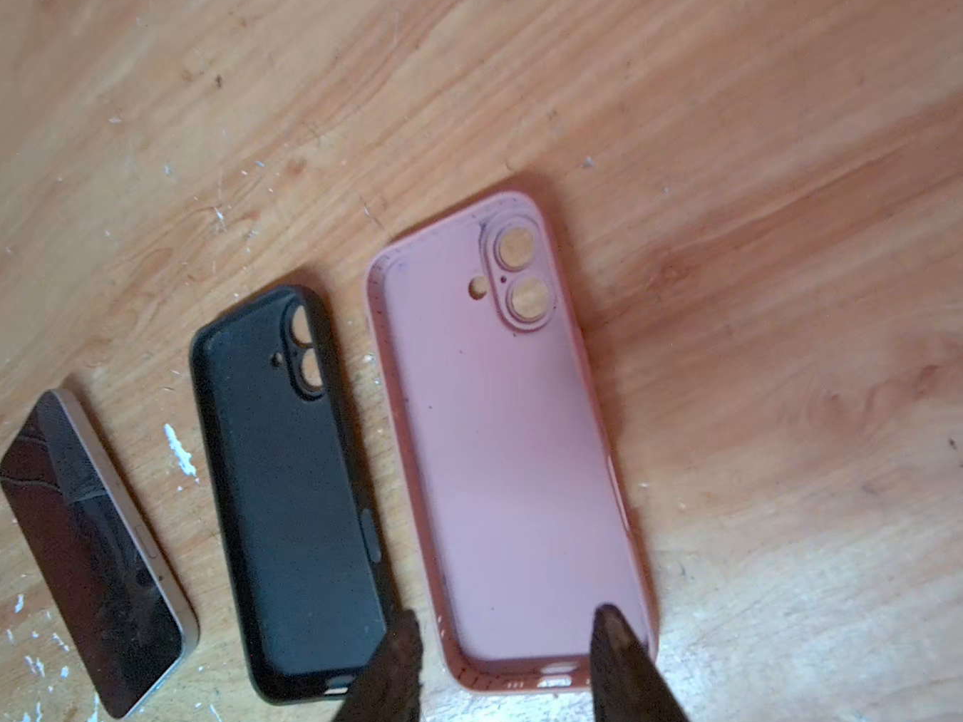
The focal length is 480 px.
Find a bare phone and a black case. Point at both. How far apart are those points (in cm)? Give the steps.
Bare phone: at (92, 560), depth ≈ 23.3 cm
Black case: at (291, 462), depth ≈ 19.7 cm
Difference in the image plane ≈ 12.5 cm
Depth difference = 23.3 − 19.7 = 3.6 cm
Distance = √(difference in the image plane² + depth difference²) = √(12.5² + 3.6²) = 13.0 cm
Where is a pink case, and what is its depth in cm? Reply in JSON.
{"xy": [505, 426], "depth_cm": 16.8}
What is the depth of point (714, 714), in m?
0.143
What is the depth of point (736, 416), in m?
0.142
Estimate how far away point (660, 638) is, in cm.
14.8
